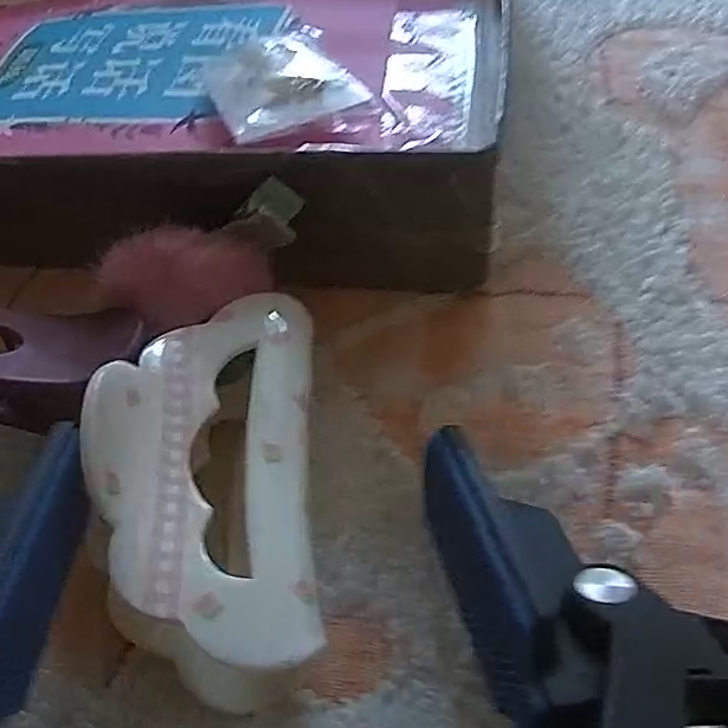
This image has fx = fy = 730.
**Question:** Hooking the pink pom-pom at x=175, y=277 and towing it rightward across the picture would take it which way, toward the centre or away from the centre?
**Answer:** toward the centre

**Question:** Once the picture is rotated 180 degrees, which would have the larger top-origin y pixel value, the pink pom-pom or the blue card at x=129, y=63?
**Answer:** the blue card

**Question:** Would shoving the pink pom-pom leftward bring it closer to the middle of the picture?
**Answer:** no

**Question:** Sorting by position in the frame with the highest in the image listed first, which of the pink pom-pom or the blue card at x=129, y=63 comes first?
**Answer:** the blue card

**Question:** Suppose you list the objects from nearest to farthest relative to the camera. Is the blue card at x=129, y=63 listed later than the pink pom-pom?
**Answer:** yes

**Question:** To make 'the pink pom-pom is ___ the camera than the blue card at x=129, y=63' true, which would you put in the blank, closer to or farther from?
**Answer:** closer to

